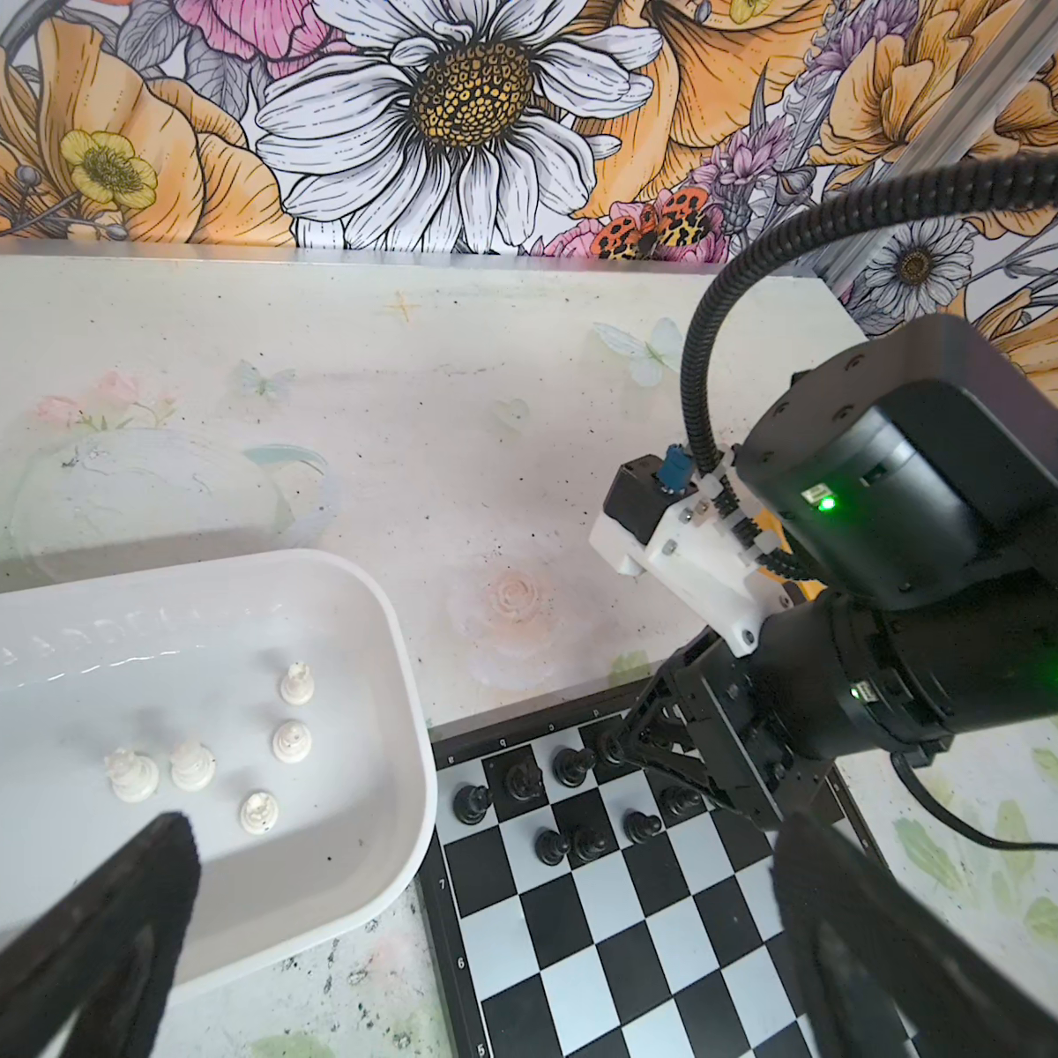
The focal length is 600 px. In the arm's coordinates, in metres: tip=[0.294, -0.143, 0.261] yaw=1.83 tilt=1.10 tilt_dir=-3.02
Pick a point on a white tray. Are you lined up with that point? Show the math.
White tray: at (397, 659)
Going straight down, the gripper lands at: (363, 921)
Offset right in the image ~ 0.004 m
Offset up in the image ~ 0.104 m
Image right, in the arm's axes = (cos(yaw), sin(yaw)) = (cos(1.83), sin(1.83)) = (-0.256, 0.967)
Image up, in the arm's axes = (-sin(yaw), cos(yaw)) = (-0.967, -0.256)
Move = offset right * image right + offset up * image up = 0.004 * (-0.256, 0.967) + 0.104 * (-0.967, -0.256) = (-0.102, -0.023) m
Goal = tip + move = (0.294, -0.143) + (-0.102, -0.023) = (0.192, -0.166) m
Length of the move = sqrt((-0.102)**2 + (-0.023)**2) = 0.105 m
Lined up (within 0.02 m)? 0.105 >= 0.02, so no
